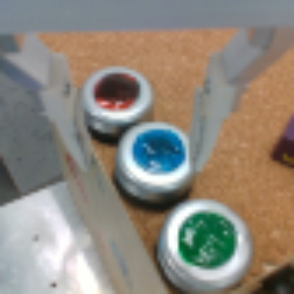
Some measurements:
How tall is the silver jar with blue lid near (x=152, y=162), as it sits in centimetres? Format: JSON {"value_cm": 4.3}
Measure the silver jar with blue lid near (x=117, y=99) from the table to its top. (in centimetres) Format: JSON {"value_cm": 4.1}
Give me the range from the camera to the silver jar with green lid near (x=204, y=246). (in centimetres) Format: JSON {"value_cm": 25.5}
